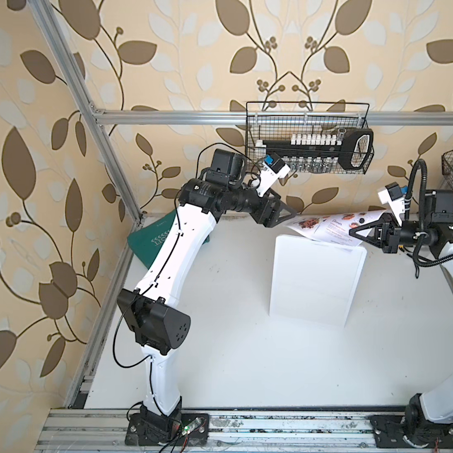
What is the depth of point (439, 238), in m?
0.594
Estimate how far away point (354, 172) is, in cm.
90.9
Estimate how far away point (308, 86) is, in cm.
87.8
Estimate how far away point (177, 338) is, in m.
0.541
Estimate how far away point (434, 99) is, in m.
0.909
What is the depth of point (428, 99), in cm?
90.5
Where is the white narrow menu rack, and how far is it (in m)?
(300, 268), 0.781 m
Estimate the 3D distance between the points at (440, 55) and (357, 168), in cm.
34.9
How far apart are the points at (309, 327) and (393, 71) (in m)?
0.768
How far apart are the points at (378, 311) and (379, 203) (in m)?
0.442
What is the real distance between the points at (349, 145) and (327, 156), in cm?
6.7
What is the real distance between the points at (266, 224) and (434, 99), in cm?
67.1
